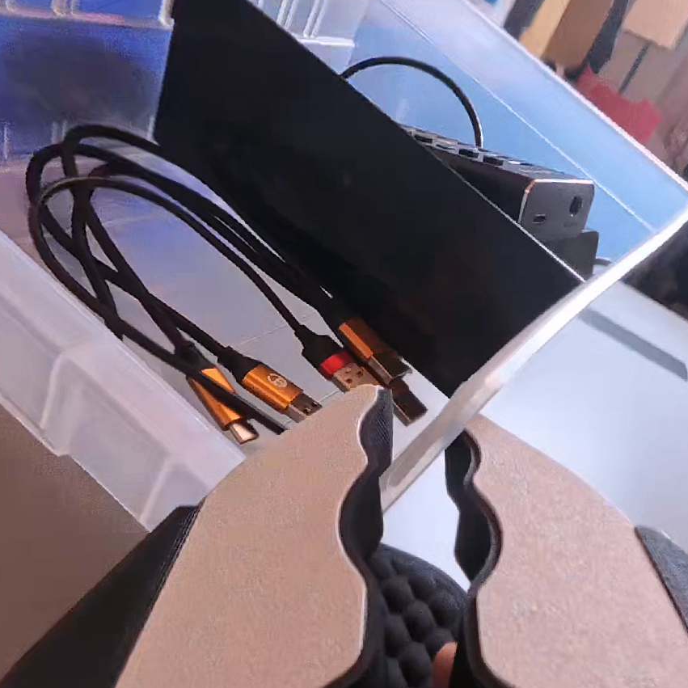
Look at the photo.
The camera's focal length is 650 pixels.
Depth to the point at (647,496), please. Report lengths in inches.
18.0 inches
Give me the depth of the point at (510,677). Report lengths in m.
0.064 metres
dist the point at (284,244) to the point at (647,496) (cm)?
35.2 centimetres
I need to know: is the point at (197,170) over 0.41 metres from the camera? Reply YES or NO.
NO
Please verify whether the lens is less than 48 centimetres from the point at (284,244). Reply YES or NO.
YES
